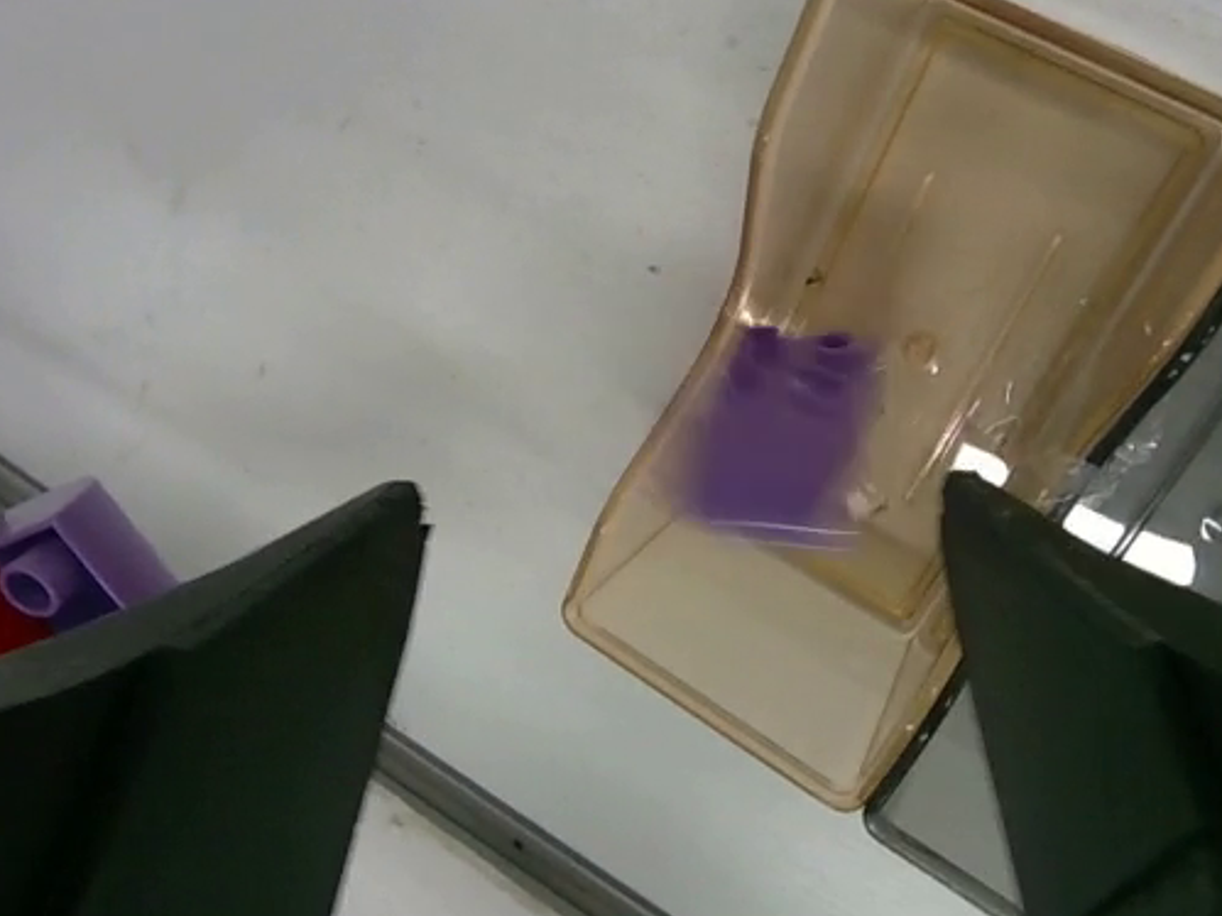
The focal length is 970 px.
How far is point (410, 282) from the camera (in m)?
0.298
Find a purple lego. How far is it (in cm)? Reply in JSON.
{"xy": [77, 562], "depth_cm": 19.0}
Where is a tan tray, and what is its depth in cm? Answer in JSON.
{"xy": [990, 194], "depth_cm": 22.1}
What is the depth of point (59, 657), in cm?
8.3
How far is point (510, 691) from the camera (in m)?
0.334
